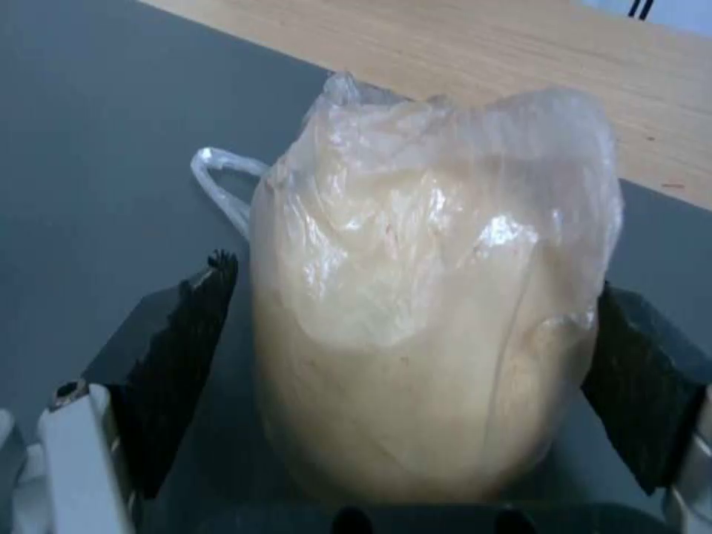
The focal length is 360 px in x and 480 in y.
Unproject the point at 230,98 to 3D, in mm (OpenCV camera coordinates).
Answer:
(-64, -65, 182)

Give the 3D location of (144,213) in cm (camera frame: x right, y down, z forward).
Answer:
(-7.9, -1.6, 13.4)

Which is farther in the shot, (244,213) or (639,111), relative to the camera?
(639,111)

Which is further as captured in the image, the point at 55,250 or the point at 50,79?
the point at 50,79

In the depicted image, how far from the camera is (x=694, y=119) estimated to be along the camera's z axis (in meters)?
0.23

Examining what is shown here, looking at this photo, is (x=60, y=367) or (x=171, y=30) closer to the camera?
(x=60, y=367)

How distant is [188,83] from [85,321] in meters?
0.11

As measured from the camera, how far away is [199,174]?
145mm

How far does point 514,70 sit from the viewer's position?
0.796 ft

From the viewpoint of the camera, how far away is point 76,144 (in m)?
0.15

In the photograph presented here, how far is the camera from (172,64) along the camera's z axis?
7.64 inches

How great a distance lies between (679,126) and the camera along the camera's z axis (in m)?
0.23

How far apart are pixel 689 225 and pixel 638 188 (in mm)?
24

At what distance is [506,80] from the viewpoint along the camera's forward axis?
233mm

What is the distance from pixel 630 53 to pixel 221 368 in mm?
356

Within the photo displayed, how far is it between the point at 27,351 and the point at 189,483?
0.189ft

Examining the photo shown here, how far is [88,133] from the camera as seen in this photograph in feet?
0.51
